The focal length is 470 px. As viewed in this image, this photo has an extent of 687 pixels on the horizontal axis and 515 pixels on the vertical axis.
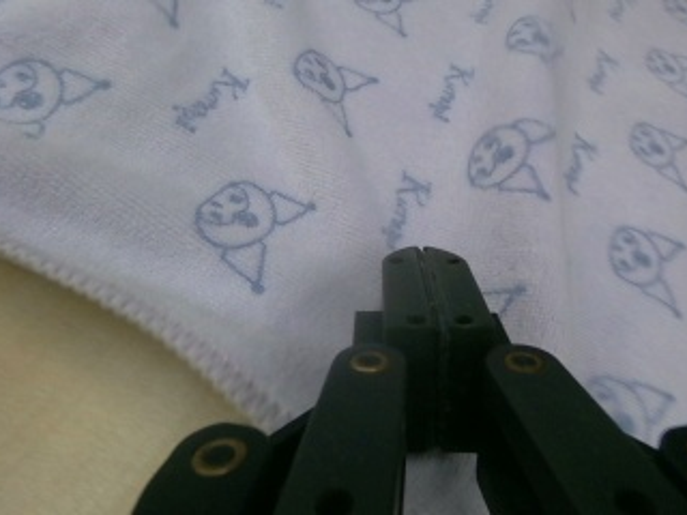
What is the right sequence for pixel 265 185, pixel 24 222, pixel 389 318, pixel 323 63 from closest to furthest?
1. pixel 389 318
2. pixel 24 222
3. pixel 265 185
4. pixel 323 63

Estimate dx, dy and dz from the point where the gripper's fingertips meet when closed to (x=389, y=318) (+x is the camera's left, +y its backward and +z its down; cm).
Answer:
(0.9, 3.0, 0.3)

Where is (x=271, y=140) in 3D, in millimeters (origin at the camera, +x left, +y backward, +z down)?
(21, -139, -35)

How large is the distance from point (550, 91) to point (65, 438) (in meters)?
0.199

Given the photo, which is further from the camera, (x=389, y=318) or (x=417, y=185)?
(x=417, y=185)

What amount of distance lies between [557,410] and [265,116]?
0.117m

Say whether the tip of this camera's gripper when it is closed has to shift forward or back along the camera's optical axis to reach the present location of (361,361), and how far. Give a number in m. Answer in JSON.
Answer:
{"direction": "back", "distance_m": 0.039}

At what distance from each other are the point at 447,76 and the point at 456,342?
0.446 feet

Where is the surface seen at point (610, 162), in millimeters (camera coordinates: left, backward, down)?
(-110, -183, -39)

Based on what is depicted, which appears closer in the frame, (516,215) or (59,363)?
(59,363)

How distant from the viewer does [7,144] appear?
4.47 inches

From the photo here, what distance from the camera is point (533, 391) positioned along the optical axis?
6.4 cm

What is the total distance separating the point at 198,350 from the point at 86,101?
0.268 feet

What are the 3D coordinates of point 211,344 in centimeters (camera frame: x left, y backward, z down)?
(2.6, -9.6, 1.8)

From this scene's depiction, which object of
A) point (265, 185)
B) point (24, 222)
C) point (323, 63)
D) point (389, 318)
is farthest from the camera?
point (323, 63)

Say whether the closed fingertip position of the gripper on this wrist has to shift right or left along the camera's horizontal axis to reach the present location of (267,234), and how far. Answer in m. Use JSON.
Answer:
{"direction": "left", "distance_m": 0.037}

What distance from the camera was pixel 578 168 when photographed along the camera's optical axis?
17.7 centimetres

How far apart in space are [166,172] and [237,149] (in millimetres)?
21

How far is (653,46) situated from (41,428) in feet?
0.967

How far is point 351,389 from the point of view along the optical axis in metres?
0.065

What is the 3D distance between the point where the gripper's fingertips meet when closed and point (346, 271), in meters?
0.020

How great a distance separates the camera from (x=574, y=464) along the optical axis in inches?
2.03

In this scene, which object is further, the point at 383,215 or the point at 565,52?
the point at 565,52

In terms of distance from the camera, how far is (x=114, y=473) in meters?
0.110

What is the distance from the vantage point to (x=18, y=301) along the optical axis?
0.100 meters

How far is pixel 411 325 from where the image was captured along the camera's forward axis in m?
0.080

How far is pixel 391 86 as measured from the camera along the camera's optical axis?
17.5cm
